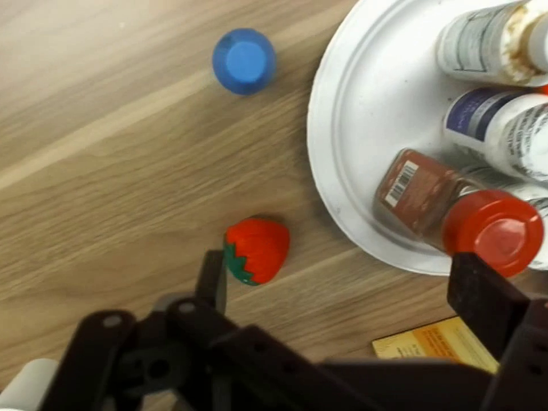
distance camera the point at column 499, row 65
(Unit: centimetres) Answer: approximately 21.2 centimetres
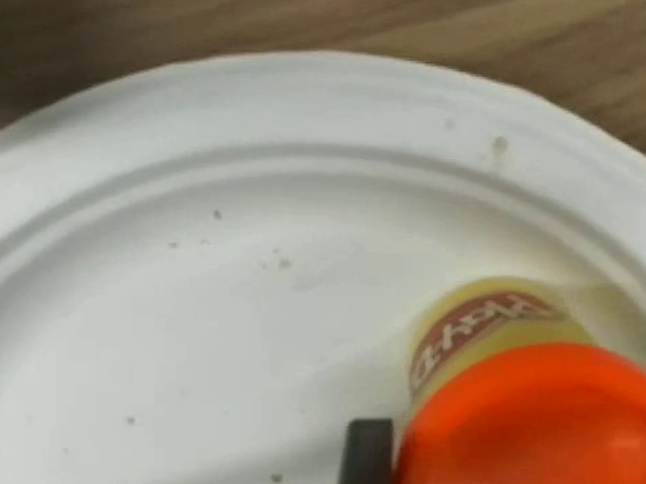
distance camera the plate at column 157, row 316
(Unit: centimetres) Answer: approximately 20.2 centimetres
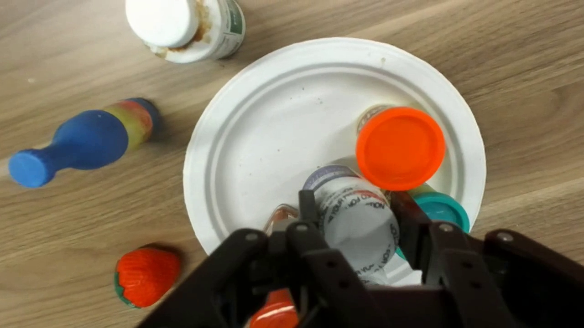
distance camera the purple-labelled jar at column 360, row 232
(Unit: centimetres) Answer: approximately 15.3 centimetres
